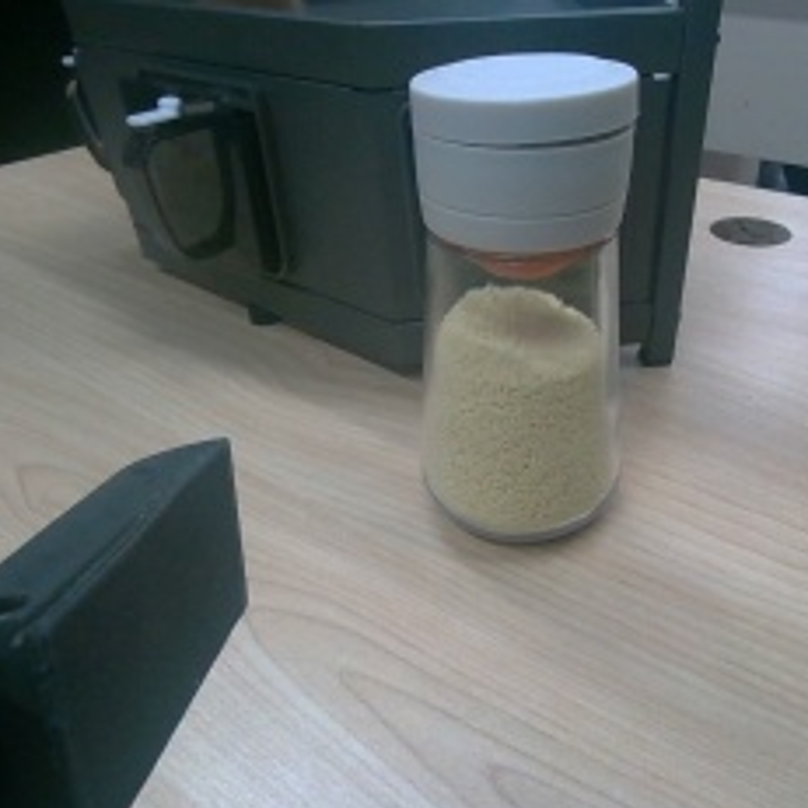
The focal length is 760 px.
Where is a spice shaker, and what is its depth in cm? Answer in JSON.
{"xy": [522, 117], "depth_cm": 18.2}
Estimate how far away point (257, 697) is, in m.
0.21
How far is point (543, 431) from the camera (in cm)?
23.7
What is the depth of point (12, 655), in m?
0.06
